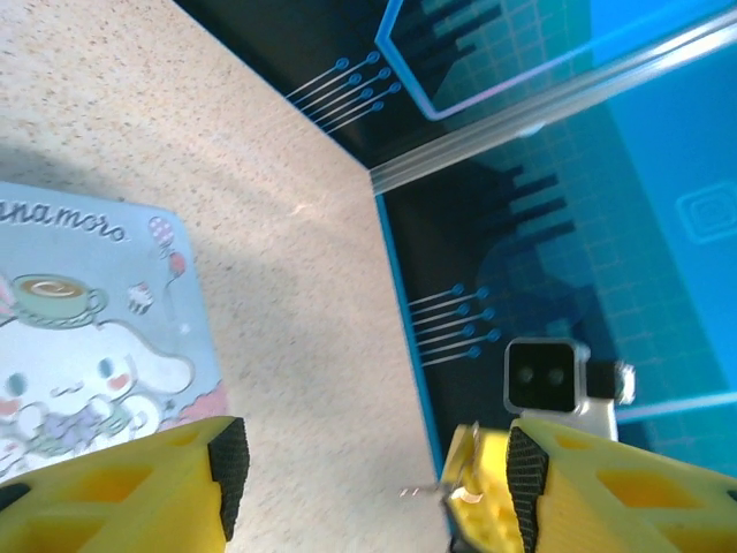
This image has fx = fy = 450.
The surface at column 204, row 392 and the surface at column 423, row 447: which is further from the camera? The surface at column 423, row 447
Please report the distance between the lens and the surface at column 471, row 266. 781 millimetres
Distance between the surface at column 204, row 392 and the surface at column 432, row 532 please 490 millimetres
Between the surface at column 471, row 266 and the surface at column 697, row 45, how far is it? 466 millimetres
camera to the surface at column 647, row 285 longer than camera to the surface at column 622, row 459? Write 1 for yes and 0 for no. 1
distance camera the surface at column 432, row 532 599 millimetres
How much distance separates the camera from the surface at column 697, row 45? 660 millimetres
